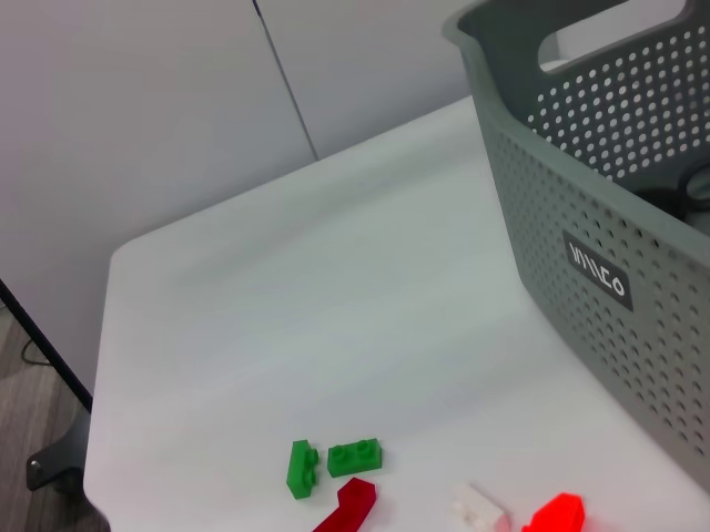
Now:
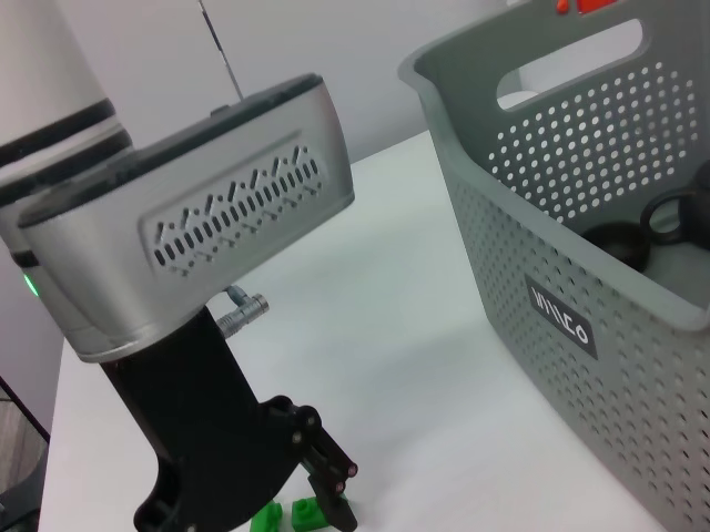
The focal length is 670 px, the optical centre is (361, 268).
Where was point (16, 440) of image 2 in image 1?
[50, 402]
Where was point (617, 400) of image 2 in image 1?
[651, 352]
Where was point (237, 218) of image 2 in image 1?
moved
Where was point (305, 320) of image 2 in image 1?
[340, 281]
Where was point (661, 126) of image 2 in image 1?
[702, 92]
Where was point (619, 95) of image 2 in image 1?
[660, 60]
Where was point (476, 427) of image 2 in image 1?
[508, 383]
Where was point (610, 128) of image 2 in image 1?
[650, 92]
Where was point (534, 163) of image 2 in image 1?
[573, 126]
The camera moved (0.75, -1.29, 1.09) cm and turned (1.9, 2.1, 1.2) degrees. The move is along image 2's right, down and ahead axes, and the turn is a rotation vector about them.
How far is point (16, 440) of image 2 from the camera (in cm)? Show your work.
Same point in image 1: (50, 402)
Lens distortion: small
Without the rotation = (50, 402) rotated by (-1.9, -2.1, -1.2) degrees = (20, 435)
Parallax in y = 435 - 440 = -5 px, too small to triangulate
Depth by eye ≈ 182.7 cm
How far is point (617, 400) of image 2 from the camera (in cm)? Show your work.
Same point in image 1: (651, 352)
Lens distortion: small
Without the rotation = (651, 352) rotated by (-1.9, -2.1, -1.2) degrees = (625, 367)
Parallax in y = 367 - 400 = -33 px
Pixels from centre = 367 - 268 = 99 px
Depth = (focal length · move down - pixels from centre · move ahead) / parallax = (670 · (-1.29) - 99 · 1.09) / (-33) = (-864.3 - 107.91) / (-33) = -972.21 / (-33) = 29.5 cm
